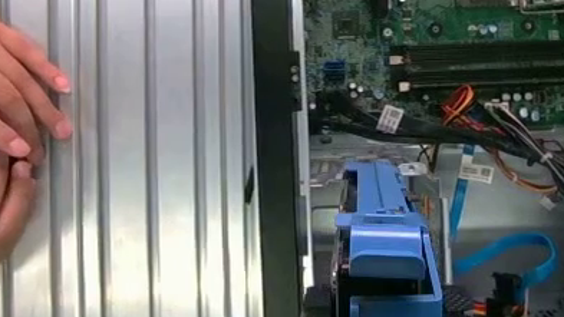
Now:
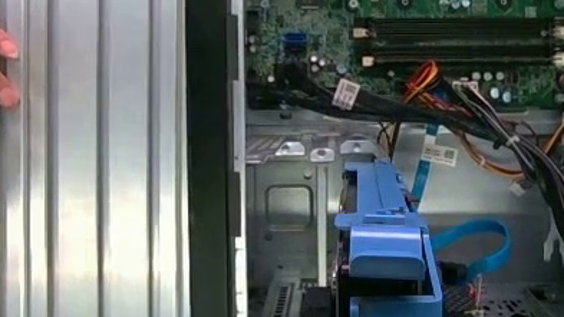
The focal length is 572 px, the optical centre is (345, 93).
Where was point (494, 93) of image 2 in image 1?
[523, 113]
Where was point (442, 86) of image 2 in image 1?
[476, 108]
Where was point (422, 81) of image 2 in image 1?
[460, 104]
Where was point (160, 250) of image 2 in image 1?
[207, 273]
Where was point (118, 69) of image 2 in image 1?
[165, 101]
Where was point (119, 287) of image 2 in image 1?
[170, 310]
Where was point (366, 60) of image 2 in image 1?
[403, 86]
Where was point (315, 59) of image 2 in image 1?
[353, 86]
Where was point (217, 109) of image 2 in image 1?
[284, 138]
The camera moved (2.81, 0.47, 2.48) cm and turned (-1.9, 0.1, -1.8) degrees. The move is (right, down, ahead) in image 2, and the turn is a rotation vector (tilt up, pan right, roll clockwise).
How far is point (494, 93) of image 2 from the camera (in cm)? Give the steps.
Same point in image 1: (523, 113)
Lens distortion: small
Without the rotation = (523, 113) rotated by (1.9, -0.1, 1.8) degrees = (521, 100)
Parallax in x = 521 − 494 = 27 px
Pixels from centre = 521 − 345 = 176 px
Depth = (focal length × move right − pixels from centre × move ahead) ÷ parallax = (572 × 2.81 − 176 × 2.48) ÷ 27 = (1607.32 − 436.48) ÷ 27 = 1170.84 ÷ 27 = 43.4 cm
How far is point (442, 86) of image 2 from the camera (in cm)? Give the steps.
Same point in image 1: (476, 108)
Lens distortion: small
Without the rotation = (476, 108) rotated by (1.9, -0.1, 1.8) degrees = (475, 93)
Parallax in x = 475 − 442 = 33 px
Pixels from centre = 475 − 345 = 130 px
Depth = (focal length × move right − pixels from centre × move ahead) ÷ parallax = (572 × 2.81 − 130 × 2.48) ÷ 33 = (1607.32 − 322.4) ÷ 33 = 1284.92 ÷ 33 = 38.9 cm
